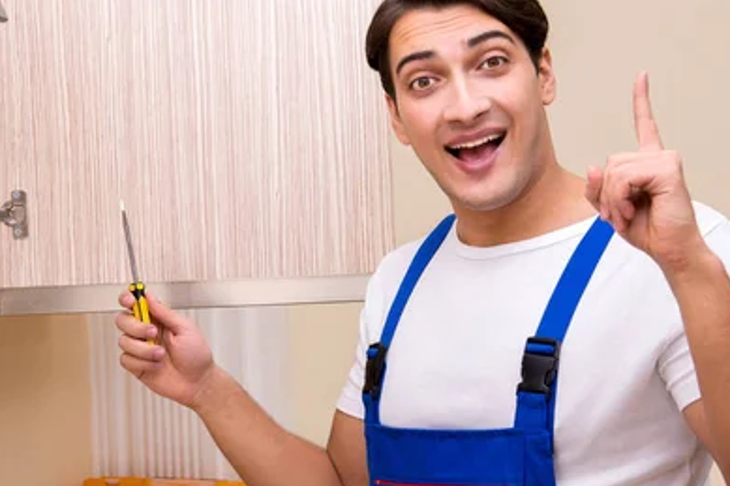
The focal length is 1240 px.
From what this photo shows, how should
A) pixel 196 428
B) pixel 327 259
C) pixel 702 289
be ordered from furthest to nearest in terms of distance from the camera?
pixel 196 428, pixel 327 259, pixel 702 289

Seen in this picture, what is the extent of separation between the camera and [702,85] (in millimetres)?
2657

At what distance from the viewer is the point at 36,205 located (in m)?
1.78

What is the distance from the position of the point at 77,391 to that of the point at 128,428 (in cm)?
14

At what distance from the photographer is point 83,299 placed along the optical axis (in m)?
1.78

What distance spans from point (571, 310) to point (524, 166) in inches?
7.2

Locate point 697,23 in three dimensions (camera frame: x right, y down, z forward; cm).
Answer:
(70, -46, 267)

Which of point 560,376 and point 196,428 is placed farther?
point 196,428

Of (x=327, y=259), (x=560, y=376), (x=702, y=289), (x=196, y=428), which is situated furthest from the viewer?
(x=196, y=428)

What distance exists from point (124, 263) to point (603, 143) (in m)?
1.27

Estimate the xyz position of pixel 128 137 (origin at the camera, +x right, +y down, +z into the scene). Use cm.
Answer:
(-34, -15, 176)

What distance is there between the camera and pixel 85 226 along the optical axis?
1.77 m

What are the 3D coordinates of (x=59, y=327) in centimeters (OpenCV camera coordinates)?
(-64, 18, 257)

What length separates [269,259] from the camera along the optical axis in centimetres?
174

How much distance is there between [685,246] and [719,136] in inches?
64.8

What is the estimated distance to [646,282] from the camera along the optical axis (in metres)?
1.37

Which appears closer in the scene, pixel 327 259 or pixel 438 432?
pixel 438 432

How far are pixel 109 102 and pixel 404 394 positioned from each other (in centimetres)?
61

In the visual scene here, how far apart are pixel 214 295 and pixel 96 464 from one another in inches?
42.8

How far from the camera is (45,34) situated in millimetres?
1781

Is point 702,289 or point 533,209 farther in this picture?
point 533,209

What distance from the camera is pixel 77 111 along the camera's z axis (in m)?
1.77

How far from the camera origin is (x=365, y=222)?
1739mm
